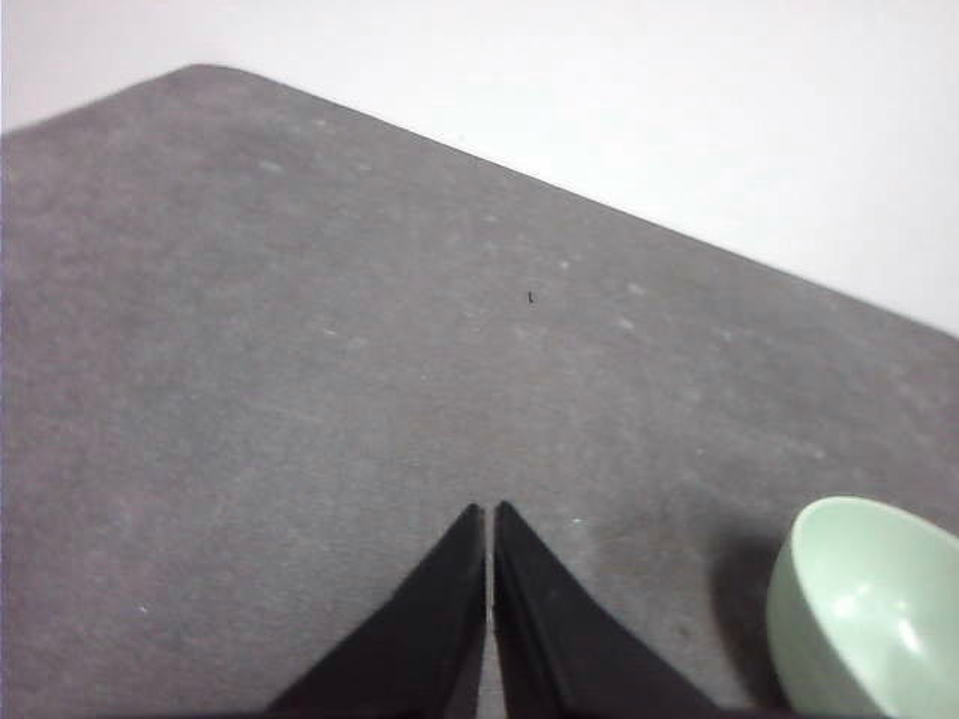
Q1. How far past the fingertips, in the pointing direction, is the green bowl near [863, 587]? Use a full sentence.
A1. To be level with the green bowl, the gripper must still advance 0.144 meters.

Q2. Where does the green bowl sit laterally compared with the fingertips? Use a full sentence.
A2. The lateral move that lines the hand up with the green bowl is 0.164 meters right.

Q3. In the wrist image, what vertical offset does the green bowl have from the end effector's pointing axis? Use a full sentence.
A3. The gripper's vertical error to the green bowl, expressed in its own frame, is 0.130 meters down.

